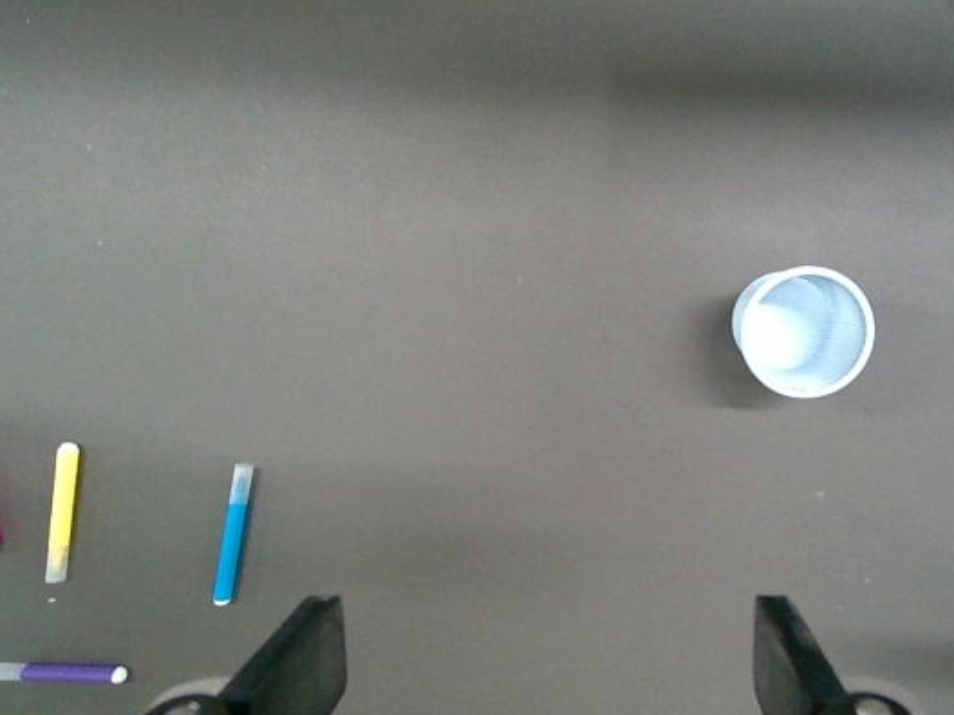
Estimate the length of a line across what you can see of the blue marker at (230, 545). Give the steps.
Actual span: about 13.2 cm
Opposite edges: (221, 606), (244, 465)
Apparent span = sqrt((244 - 221)^2 + (606 - 465)^2) = 143 px
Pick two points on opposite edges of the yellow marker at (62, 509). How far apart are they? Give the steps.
Actual span: about 13.6 cm
Opposite edges: (55, 583), (69, 442)
Apparent span = sqrt((69 - 55)^2 + (583 - 442)^2) = 142 px
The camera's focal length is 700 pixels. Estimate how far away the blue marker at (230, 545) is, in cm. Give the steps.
Distance from the camera = focal length * actual span / apparent span = 700 * 13.2 / 143 = 64.6 cm
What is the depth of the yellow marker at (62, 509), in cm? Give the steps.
Distance from the camera = focal length * actual span / apparent span = 700 * 13.6 / 142 = 67.0 cm
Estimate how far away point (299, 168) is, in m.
0.590
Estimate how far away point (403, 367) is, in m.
0.601
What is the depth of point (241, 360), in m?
0.611
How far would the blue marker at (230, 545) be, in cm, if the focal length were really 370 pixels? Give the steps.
Distance from the camera = focal length * actual span / apparent span = 370 * 13.2 / 143 = 34.2 cm
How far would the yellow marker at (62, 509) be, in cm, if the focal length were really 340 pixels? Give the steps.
Distance from the camera = focal length * actual span / apparent span = 340 * 13.6 / 142 = 32.6 cm
